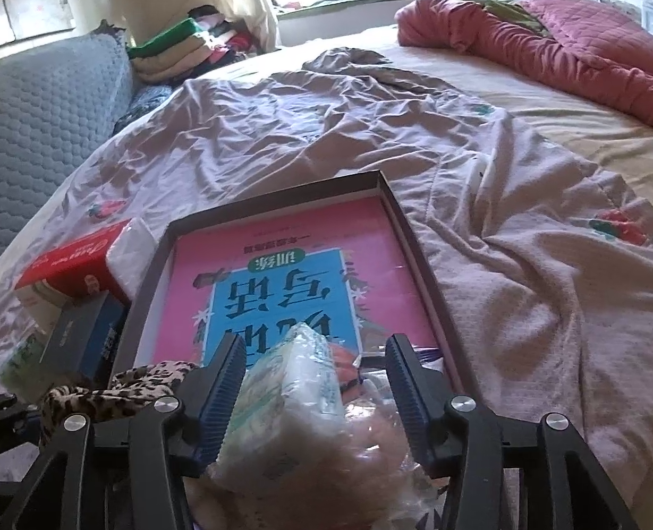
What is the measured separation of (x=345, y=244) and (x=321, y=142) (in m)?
0.180

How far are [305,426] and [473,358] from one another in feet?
0.379

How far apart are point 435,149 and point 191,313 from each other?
1.089 feet

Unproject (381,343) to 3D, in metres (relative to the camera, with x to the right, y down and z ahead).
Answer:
(0.035, 0.051, 0.207)

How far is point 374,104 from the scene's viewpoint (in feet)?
1.702

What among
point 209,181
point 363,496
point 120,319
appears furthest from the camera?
point 209,181

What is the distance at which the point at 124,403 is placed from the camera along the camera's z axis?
0.122 meters

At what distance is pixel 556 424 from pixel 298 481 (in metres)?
0.092

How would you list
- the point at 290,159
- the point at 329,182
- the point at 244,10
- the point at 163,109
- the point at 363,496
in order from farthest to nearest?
the point at 244,10, the point at 163,109, the point at 290,159, the point at 329,182, the point at 363,496

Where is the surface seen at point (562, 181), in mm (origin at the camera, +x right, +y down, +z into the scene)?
(242, -83, 263)

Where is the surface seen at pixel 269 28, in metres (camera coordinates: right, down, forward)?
(-0.435, -1.822, 2.030)

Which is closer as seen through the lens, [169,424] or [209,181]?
[169,424]

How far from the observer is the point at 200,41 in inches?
57.00

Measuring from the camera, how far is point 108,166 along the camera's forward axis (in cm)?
61.5

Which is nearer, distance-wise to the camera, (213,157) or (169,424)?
(169,424)

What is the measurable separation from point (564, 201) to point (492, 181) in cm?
8.0

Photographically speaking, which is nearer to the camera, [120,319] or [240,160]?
[120,319]

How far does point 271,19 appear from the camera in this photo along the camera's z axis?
199.9 cm

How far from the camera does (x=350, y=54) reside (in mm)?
767

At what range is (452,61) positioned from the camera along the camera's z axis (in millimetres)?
715

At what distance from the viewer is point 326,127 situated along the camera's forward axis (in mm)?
497

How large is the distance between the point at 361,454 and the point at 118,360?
0.189 metres

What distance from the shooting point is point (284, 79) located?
2.530 ft
